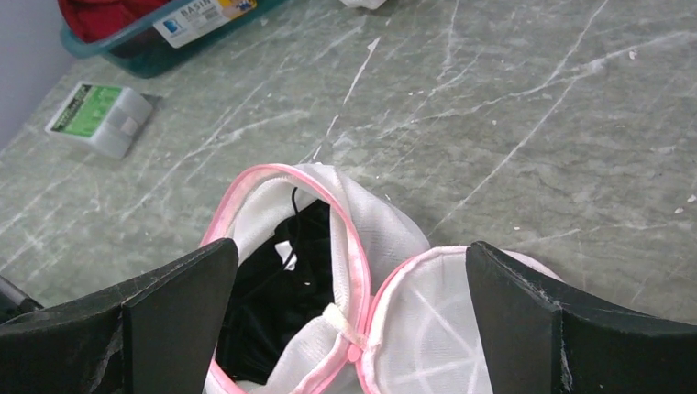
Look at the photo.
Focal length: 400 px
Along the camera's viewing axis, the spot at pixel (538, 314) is 84 millimetres out.
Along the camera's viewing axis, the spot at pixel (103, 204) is 490 millimetres out.
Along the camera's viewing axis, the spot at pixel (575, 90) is 357 millimetres out.
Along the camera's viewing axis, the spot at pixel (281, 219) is 312 millimetres out.
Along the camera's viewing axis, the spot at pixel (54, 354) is 65 millimetres out.
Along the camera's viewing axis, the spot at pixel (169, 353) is 101 millimetres out.
